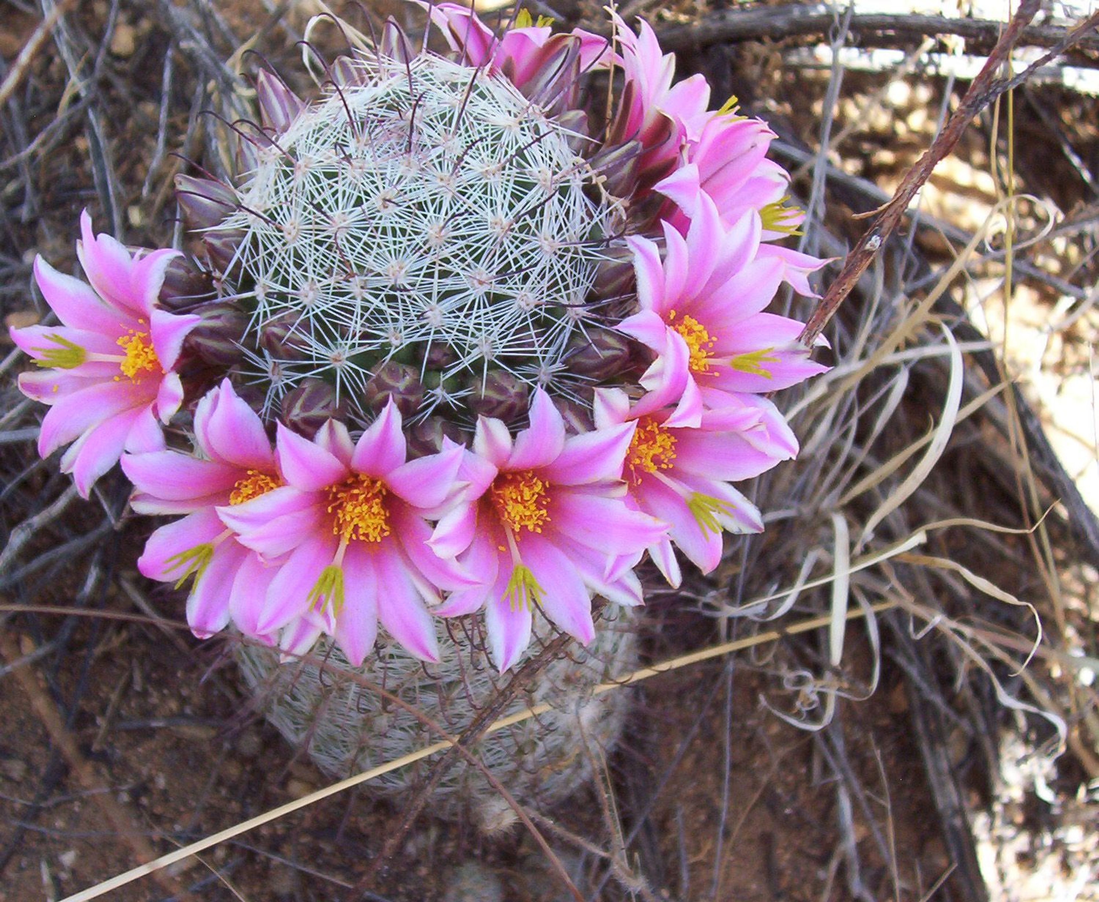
> Which sits in front relative to the camera, the round cactus body at (452, 704) or the pink flower petal at (403, 608)? Answer in a sentence.
Comparing the round cactus body at (452, 704) and the pink flower petal at (403, 608), the smaller distance from the camera belongs to the pink flower petal.
> Can u tell how long the pink flower petal at (403, 608) is
Answer in a sentence.
Based on the photo, the length of the pink flower petal at (403, 608) is estimated at 1.4 cm.
> Calculate the distance from the dark purple bud at (599, 354) to the yellow stamen cluster at (520, 500). Answer in a sentence.
The direct distance between the dark purple bud at (599, 354) and the yellow stamen cluster at (520, 500) works out to 2.0 cm.
> Is the cactus crown's width bigger than 1.8 cm?
yes
> Can you estimate how wide the pink cactus flower at (544, 528) actually is? Answer in a sentence.
Measured across, the pink cactus flower at (544, 528) comes to 3.0 cm.
> Width across the pink flower petal at (403, 608), please. Answer in a sentence.
For the pink flower petal at (403, 608), the width is 0.5 cm.
> How far is the cactus crown at (418, 235) away from the round cactus body at (452, 704)? Answer in a sentence.
Taking depth into account, the cactus crown at (418, 235) and the round cactus body at (452, 704) are 7.2 cm apart.
